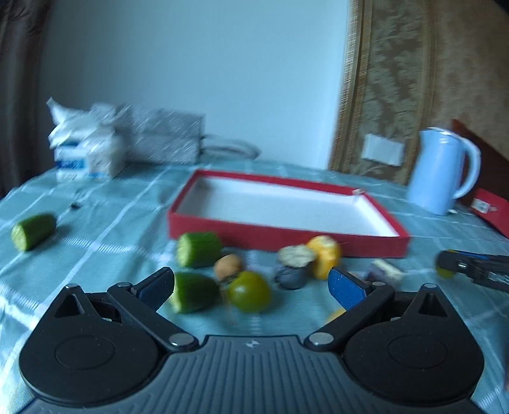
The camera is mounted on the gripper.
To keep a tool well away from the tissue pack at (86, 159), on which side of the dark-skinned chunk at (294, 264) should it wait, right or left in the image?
right
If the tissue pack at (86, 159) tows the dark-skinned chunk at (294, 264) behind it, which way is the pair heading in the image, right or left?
left
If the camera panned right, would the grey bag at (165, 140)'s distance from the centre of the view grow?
yes
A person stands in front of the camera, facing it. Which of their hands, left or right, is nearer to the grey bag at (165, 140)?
right
